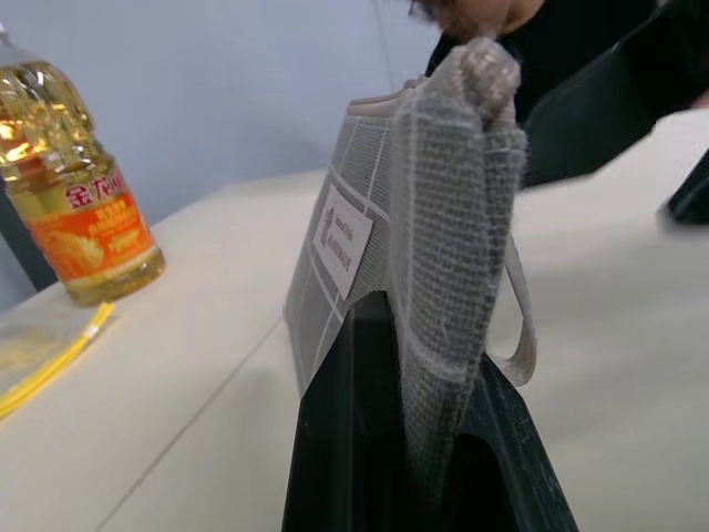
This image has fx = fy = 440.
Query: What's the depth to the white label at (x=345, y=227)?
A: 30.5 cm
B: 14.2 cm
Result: B
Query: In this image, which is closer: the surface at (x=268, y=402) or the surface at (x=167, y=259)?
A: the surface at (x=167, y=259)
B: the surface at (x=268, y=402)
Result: B
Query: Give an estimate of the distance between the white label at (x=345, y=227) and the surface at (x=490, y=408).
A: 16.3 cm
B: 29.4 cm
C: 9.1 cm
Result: C
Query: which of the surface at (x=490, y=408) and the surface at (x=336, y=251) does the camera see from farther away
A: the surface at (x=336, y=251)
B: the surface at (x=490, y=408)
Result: A
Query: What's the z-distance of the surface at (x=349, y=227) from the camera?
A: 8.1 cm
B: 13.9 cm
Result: B
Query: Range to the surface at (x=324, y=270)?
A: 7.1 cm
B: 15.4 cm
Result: B
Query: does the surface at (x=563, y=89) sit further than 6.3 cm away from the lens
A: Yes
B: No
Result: A
